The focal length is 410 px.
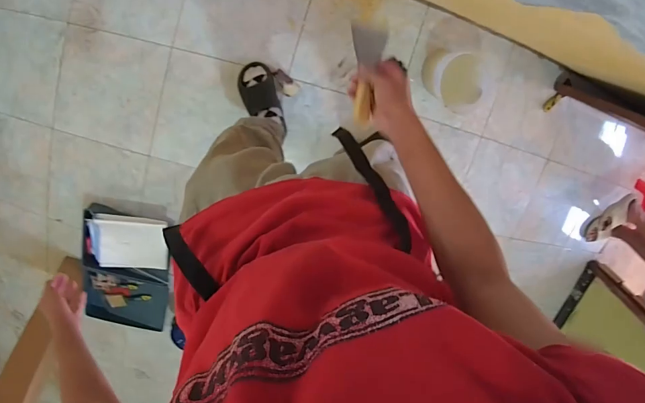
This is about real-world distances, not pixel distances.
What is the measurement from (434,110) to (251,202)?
1.136 metres

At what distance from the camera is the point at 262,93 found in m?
1.298

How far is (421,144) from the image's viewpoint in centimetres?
56.9

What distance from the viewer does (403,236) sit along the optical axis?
0.474 m

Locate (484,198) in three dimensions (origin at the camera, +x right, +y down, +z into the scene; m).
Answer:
(0.684, 0.006, 1.657)

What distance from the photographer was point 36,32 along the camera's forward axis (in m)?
1.127

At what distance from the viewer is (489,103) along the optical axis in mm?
1502

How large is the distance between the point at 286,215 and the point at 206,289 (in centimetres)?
12.5

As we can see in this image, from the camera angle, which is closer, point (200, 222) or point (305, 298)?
point (305, 298)

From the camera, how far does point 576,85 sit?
5.080 ft

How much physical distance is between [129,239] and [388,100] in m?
1.270

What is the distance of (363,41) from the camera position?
24.55 inches

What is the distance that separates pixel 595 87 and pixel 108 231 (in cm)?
219.5

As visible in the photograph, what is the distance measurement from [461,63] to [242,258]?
3.643 feet

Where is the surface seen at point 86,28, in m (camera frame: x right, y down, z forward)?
(-0.816, -0.575, 1.163)

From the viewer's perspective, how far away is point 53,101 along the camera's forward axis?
1.261 metres

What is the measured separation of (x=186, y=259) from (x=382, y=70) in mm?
401

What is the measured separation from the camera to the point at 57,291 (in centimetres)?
63.4

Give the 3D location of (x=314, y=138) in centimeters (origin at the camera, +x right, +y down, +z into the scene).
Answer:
(-2.9, -21.7, 142.0)
